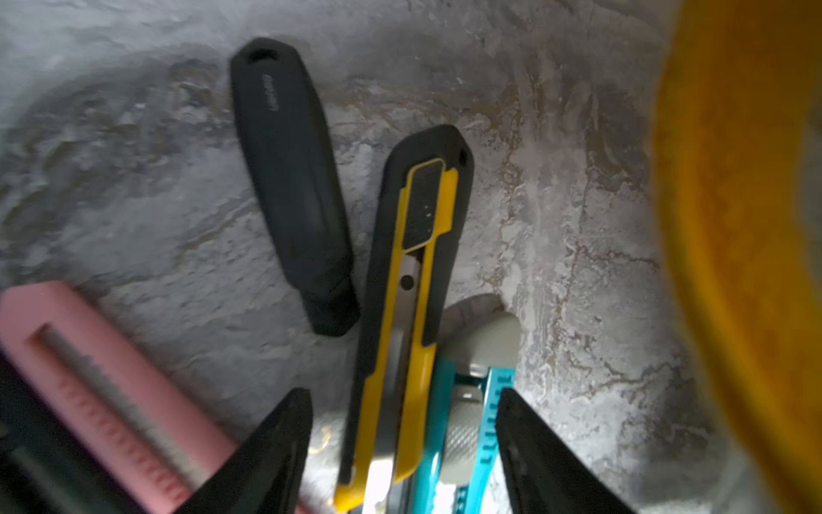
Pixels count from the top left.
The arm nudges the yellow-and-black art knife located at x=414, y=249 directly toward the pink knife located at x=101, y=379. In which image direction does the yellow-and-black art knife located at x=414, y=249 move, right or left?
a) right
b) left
b
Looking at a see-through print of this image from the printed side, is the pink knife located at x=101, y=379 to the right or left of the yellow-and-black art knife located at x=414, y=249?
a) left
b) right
a
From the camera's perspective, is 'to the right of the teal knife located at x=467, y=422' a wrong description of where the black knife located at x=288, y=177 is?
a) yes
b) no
a
